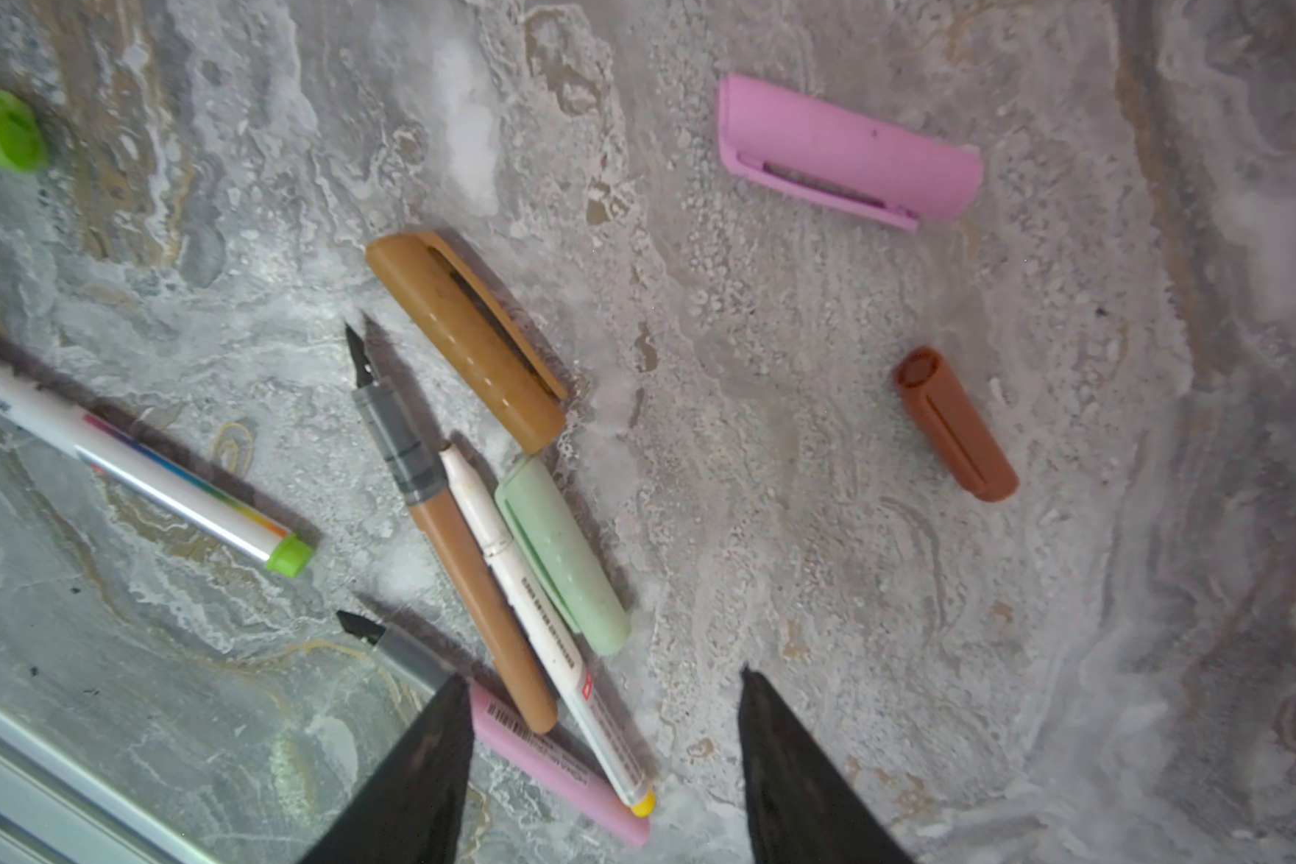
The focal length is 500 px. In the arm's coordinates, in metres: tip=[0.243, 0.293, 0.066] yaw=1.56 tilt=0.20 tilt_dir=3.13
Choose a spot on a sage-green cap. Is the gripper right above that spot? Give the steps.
Sage-green cap: pixel (530, 502)
Spot straight below the gripper: (595, 569)
Error right in the picture ≈ -0.017 m
Error up in the picture ≈ 0.020 m
Picture right, in the arm's axes = (cos(yaw), sin(yaw)) = (cos(1.56), sin(1.56)) = (0.011, 1.000)
Picture up, in the arm's axes = (-sin(yaw), cos(yaw)) = (-1.000, 0.011)
Move = error right · picture right + error up · picture up = -0.017 · (0.011, 1.000) + 0.020 · (-1.000, 0.011) = (-0.020, -0.017) m
Goal = tip + move = (0.243, 0.293) + (-0.020, -0.017) = (0.223, 0.276) m
Length of the move = √((-0.020)² + (-0.017)²) = 0.026 m
Lined up (within 0.02 m)? 0.026 ≥ 0.02, so no
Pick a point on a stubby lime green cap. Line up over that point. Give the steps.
Stubby lime green cap: pixel (290, 557)
Spot straight below the gripper: (595, 569)
Error right in the picture ≈ -0.083 m
Error up in the picture ≈ 0.004 m
Picture right, in the arm's axes = (cos(yaw), sin(yaw)) = (cos(1.56), sin(1.56)) = (0.011, 1.000)
Picture up, in the arm's axes = (-sin(yaw), cos(yaw)) = (-1.000, 0.011)
Move = error right · picture right + error up · picture up = -0.083 · (0.011, 1.000) + 0.004 · (-1.000, 0.011) = (-0.005, -0.083) m
Goal = tip + move = (0.243, 0.293) + (-0.005, -0.083) = (0.238, 0.210) m
Length of the move = √((-0.005)² + (-0.083)²) = 0.083 m
Lined up to begin with (within 0.02 m)? 0.083 ≥ 0.02, so no
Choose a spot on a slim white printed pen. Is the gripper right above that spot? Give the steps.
Slim white printed pen: pixel (49, 416)
Spot straight below the gripper: (595, 569)
Error right in the picture ≈ -0.136 m
Error up in the picture ≈ 0.043 m
Picture right, in the arm's axes = (cos(yaw), sin(yaw)) = (cos(1.56), sin(1.56)) = (0.011, 1.000)
Picture up, in the arm's axes = (-sin(yaw), cos(yaw)) = (-1.000, 0.011)
Move = error right · picture right + error up · picture up = -0.136 · (0.011, 1.000) + 0.043 · (-1.000, 0.011) = (-0.044, -0.136) m
Goal = tip + move = (0.243, 0.293) + (-0.044, -0.136) = (0.199, 0.157) m
Length of the move = √((-0.044)² + (-0.136)²) = 0.143 m
Lined up (within 0.02 m)? 0.143 ≥ 0.02, so no
